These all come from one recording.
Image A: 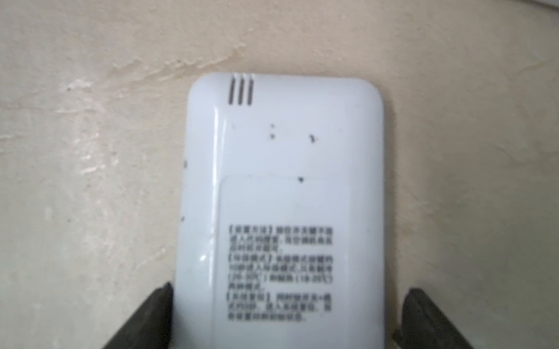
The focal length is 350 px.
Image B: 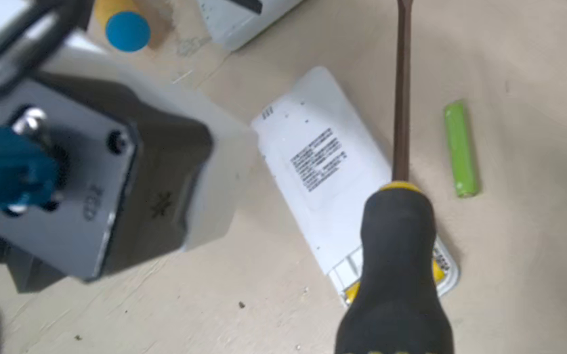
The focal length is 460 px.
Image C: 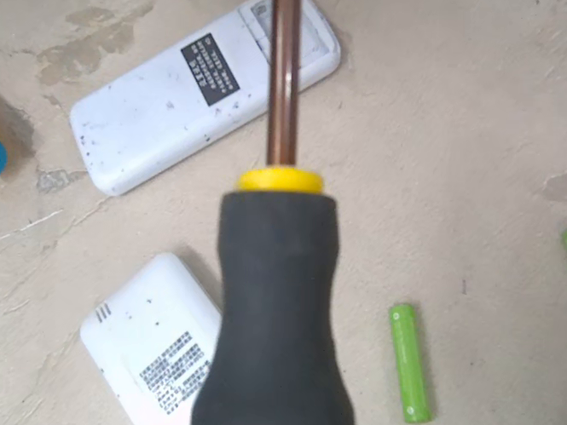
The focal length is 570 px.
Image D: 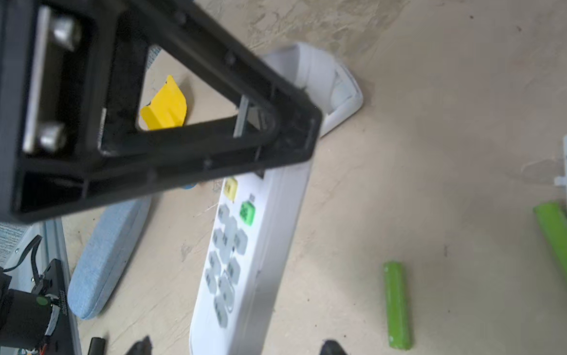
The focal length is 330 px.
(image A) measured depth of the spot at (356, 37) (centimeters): 10.7
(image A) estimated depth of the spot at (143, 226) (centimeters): 10.7
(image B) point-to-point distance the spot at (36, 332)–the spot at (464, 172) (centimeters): 27.2
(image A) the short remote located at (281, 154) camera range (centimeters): 8.9
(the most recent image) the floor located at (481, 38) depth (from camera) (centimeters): 24.2
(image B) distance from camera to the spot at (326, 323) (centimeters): 22.6
